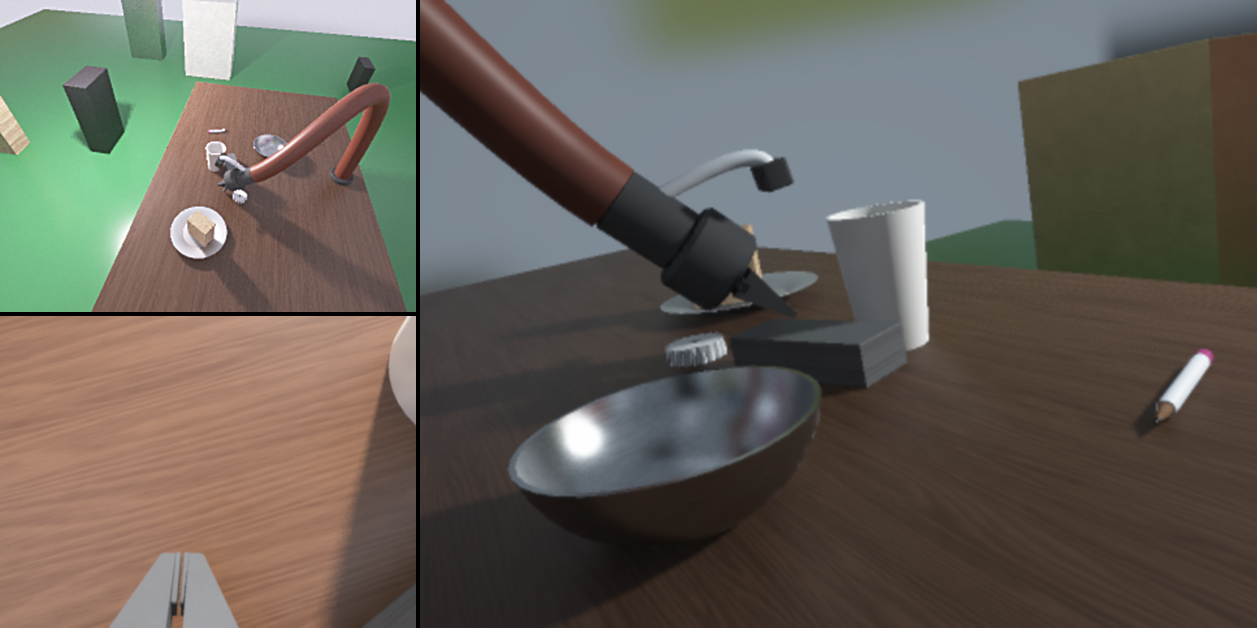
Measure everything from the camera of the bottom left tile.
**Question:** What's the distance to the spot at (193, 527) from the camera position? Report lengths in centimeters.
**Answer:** It's roughly 13.2cm from the lens.

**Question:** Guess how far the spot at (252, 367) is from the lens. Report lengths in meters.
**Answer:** Maybe 0.141m.

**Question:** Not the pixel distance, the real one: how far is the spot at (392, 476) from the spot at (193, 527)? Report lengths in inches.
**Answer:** The distance is about 2.6in.

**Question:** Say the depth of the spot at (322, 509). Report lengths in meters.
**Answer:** The depth is 0.133m.

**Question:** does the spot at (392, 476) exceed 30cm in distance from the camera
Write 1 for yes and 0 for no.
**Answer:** 0

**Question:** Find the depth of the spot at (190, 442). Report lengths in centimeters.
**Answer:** Looks like 13.7cm.

